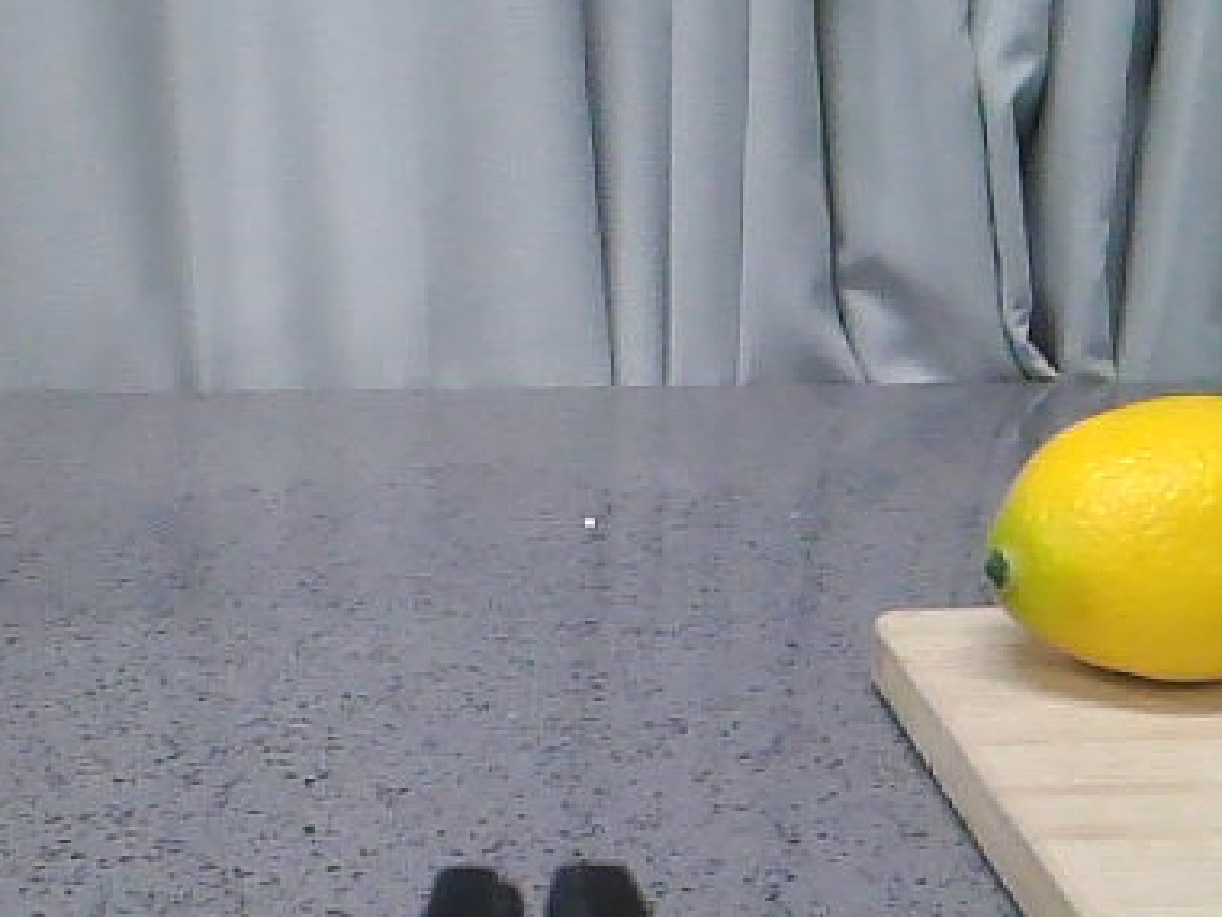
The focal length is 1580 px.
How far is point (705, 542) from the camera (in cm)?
53.5
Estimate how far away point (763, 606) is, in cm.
48.0
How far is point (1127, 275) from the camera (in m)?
0.736
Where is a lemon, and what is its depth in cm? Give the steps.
Pixel: (1181, 535)
Edges: (1163, 676), (1194, 398)
Span in the image = √((1194 − 1163)² + (676 − 398)²) = 280 px
Actual span ≈ 6.4 cm
Depth = focal length × actual span ÷ span in the image = 1580 × 6.4 ÷ 280 = 36.1 cm
